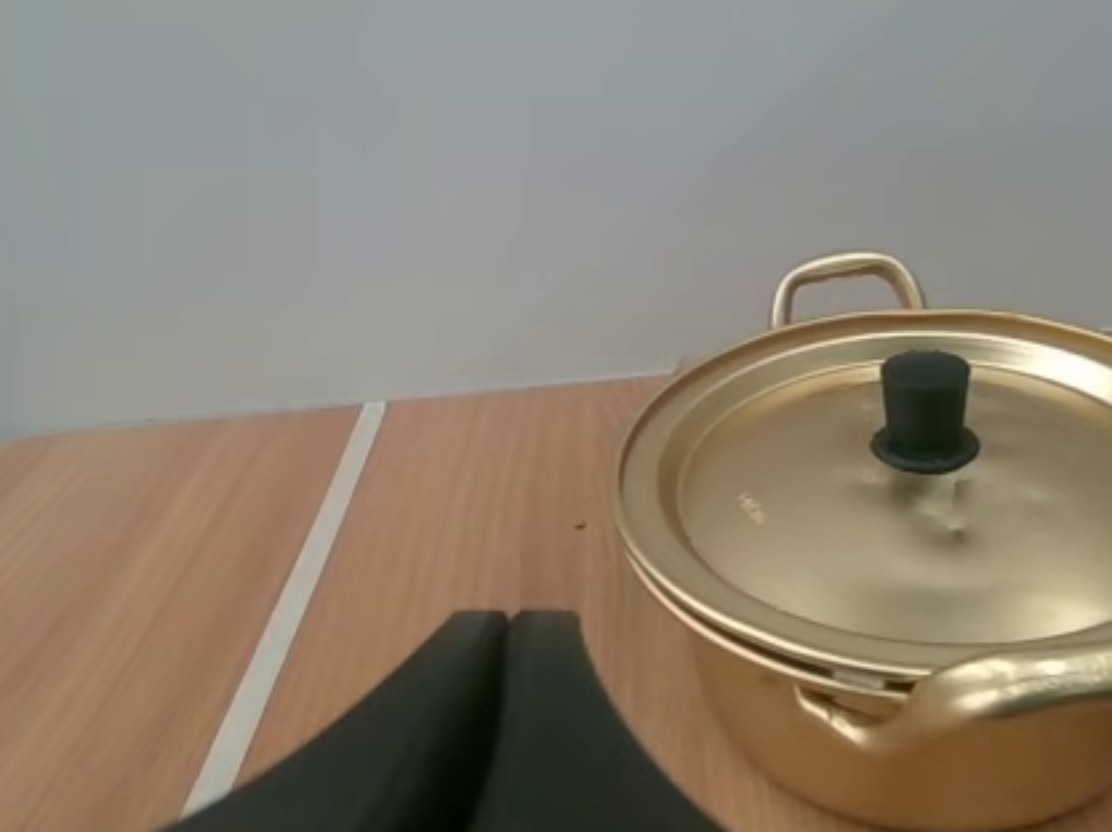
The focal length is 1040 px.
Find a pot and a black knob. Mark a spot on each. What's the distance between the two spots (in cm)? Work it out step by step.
Pot: at (953, 542), depth ~ 24.5 cm
Black knob: at (921, 438), depth ~ 26.8 cm
Gap across the image ~ 2.4 cm
Depth gap = 26.8 - 24.5 = 2.3 cm
Total distance = sqrt(gap across the image**2 + depth gap**2) = sqrt(2.4**2 + 2.3**2) = 3.3 cm
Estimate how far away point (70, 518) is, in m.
0.45
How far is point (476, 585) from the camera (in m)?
0.37
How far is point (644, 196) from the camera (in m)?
0.45
